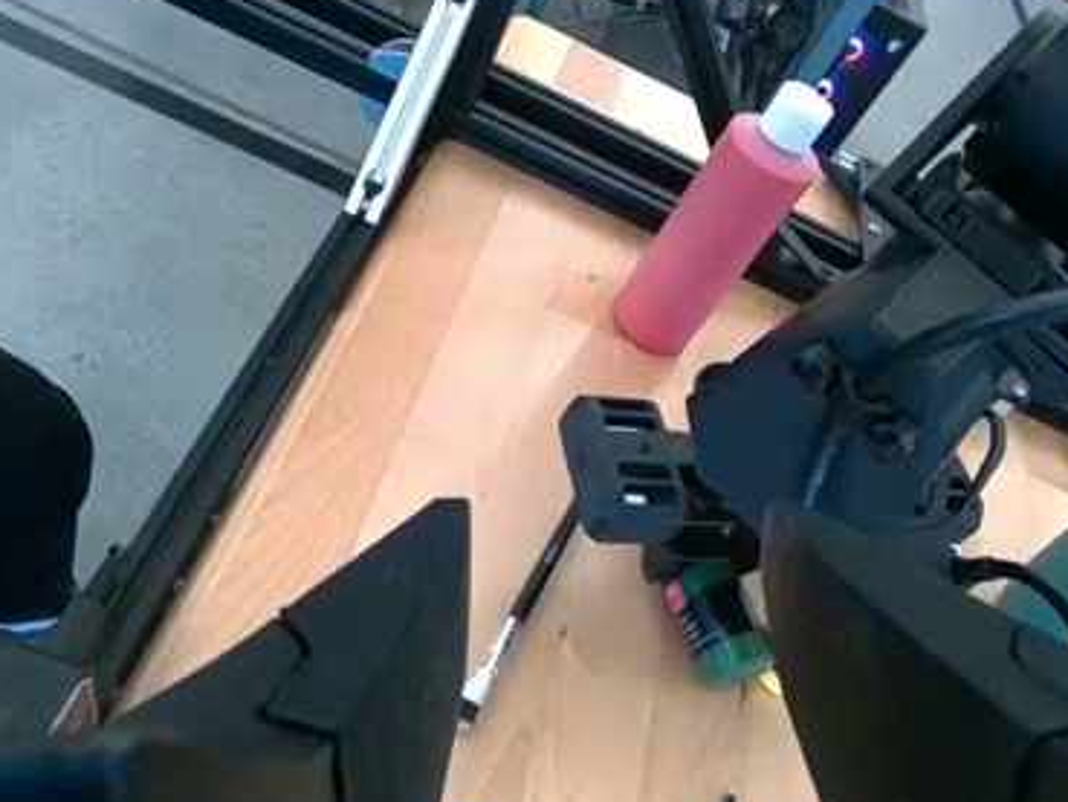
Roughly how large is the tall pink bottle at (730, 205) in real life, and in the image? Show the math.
Real span ~ 16.2 cm
Endpoints: (629, 338), (816, 95)
Span in the image = sqrt((816 - 629)**2 + (338 - 95)**2) = 307 px
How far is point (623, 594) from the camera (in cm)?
42.4
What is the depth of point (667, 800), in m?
0.372
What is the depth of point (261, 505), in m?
0.386
